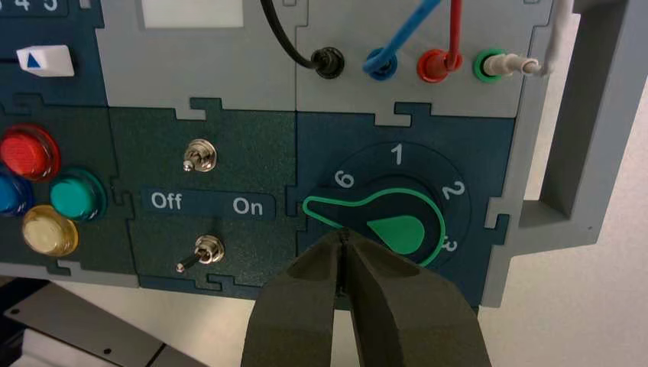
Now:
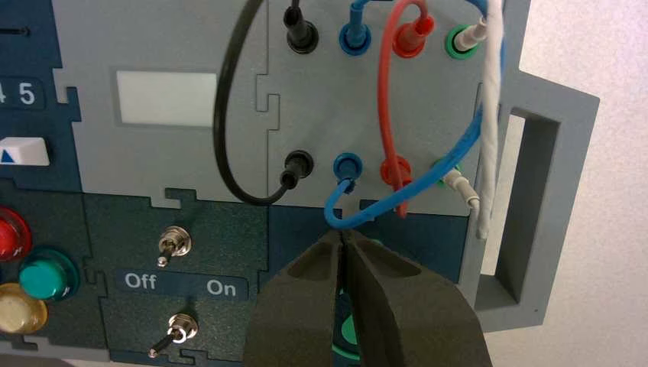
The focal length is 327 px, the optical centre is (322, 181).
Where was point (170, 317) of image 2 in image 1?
[197, 239]
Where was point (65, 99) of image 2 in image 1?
[87, 4]
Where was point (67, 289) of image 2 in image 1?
[96, 210]
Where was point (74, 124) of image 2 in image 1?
[97, 31]
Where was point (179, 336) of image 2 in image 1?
[206, 257]
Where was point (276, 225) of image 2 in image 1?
[304, 135]
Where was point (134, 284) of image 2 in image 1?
[160, 204]
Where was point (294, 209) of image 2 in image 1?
[323, 116]
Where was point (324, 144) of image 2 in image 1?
[355, 39]
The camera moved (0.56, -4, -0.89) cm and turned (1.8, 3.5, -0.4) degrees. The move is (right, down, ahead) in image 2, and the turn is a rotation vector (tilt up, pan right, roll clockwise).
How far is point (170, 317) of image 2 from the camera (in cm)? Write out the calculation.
Match in image 1: (197, 239)
Lens distortion: small
With the camera's turn undone = (197, 239) rotated by (-1.8, -3.5, 0.4) degrees = (172, 250)
Shift in y = 250 − 317 = -67 px
Pixels from centre = 250 − 181 = 69 px
Depth = (focal length × move down − pixels from centre × move ahead) ÷ shift = (327 × (-4) − 69 × (-0.89)) ÷ (-67) = (-1308 − (-61.41)) ÷ (-67) = -1246.59 ÷ (-67) = 18.6 cm
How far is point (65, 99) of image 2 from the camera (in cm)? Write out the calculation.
Match in image 1: (87, 4)
Lens distortion: small
With the camera's turn undone = (87, 4) rotated by (-1.8, -3.5, 0.4) degrees = (61, 7)
Shift in y = 7 − 99 = -92 px
Pixels from centre = 7 − 181 = -174 px
Depth = (focal length × move down − pixels from centre × move ahead) ÷ shift = (327 × (-4) − (-174) × (-0.89)) ÷ (-92) = (-1308 − 154.86) ÷ (-92) = -1462.86 ÷ (-92) = 15.9 cm
